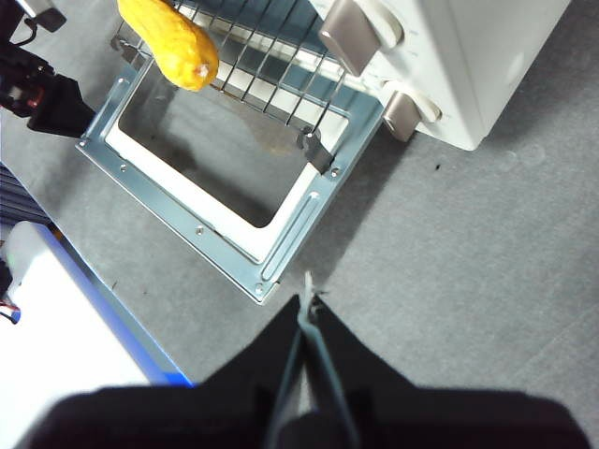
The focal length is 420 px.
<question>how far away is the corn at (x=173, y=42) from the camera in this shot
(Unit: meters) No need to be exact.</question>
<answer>0.28 m</answer>
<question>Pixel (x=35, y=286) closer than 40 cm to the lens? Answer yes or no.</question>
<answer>No</answer>
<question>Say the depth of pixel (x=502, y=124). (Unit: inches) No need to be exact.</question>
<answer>11 in</answer>
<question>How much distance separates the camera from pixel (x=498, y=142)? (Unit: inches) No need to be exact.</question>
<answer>11 in</answer>
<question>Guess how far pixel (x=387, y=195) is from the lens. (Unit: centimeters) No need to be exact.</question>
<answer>32 cm</answer>
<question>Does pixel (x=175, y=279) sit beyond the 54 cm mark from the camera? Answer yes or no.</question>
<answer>No</answer>
